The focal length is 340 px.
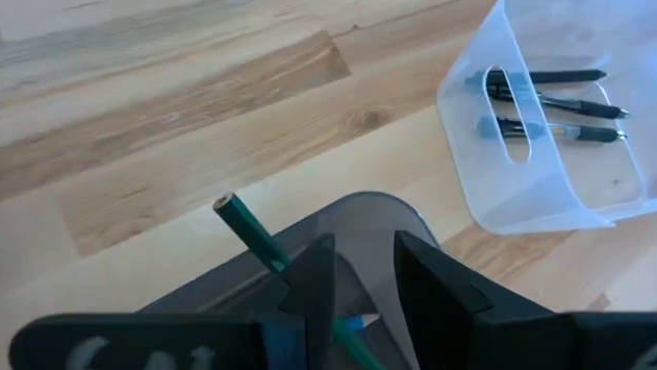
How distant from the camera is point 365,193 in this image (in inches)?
8.58

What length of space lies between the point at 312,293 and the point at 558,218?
0.163 metres

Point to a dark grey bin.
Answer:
[359, 205]

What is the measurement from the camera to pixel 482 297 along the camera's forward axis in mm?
63

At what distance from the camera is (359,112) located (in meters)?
0.236

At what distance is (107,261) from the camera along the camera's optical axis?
0.175 meters

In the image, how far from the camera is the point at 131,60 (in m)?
0.207

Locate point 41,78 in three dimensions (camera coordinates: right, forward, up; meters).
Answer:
(-0.162, 0.191, 0.060)

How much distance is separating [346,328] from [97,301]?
0.129m

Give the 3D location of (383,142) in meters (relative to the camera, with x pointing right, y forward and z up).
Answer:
(0.038, 0.234, 0.029)

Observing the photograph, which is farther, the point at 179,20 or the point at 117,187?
the point at 179,20

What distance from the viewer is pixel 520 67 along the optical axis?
0.171m

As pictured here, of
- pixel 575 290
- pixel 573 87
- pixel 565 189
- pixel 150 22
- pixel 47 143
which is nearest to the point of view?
pixel 565 189

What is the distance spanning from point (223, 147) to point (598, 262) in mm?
282

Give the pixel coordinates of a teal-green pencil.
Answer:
(251, 236)

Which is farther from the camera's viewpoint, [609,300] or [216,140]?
[609,300]

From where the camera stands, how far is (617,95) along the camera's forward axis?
30.4 centimetres

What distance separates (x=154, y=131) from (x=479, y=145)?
0.724 ft

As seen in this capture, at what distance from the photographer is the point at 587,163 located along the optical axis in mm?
273
